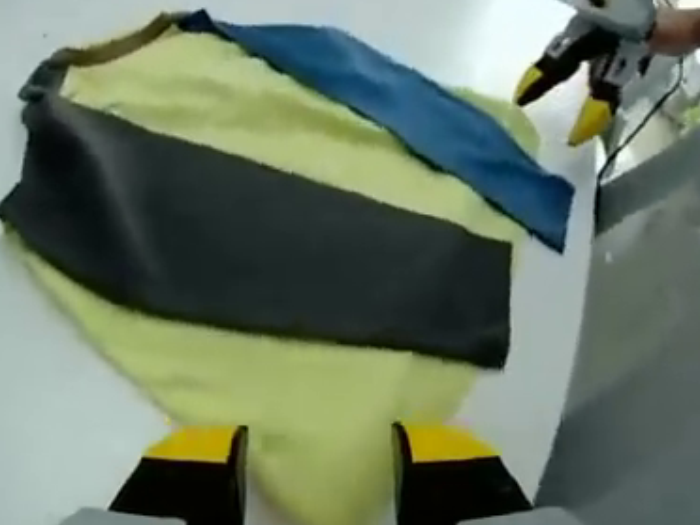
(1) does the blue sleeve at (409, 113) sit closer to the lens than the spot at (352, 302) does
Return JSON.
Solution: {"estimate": false}
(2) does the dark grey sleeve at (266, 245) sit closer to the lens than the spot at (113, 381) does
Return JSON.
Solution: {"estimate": false}
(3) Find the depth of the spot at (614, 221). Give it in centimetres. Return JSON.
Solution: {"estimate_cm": 30.8}
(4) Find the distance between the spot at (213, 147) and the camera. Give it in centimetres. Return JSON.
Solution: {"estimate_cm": 24.2}
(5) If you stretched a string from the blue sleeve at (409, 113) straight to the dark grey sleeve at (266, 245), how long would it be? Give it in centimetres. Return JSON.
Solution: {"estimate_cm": 16.9}
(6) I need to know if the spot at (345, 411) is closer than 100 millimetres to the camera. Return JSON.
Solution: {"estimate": false}
